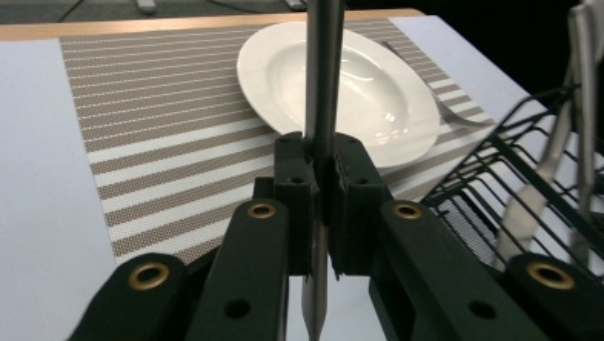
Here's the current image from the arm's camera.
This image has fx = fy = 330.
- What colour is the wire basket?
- The wire basket is black.
- How far does the camera sit from pixel (x=371, y=324), in cm? Say it as you would aloud.
- Twenty-three centimetres.
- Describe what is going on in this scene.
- A gripper is holding a long metal utensil upright over a table. Beyond it, a dish and a fork rest on a striped placemat, and a wire basket with more utensils stands to the right.
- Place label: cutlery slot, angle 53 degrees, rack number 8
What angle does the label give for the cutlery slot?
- 53 degrees
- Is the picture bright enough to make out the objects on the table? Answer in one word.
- Yes
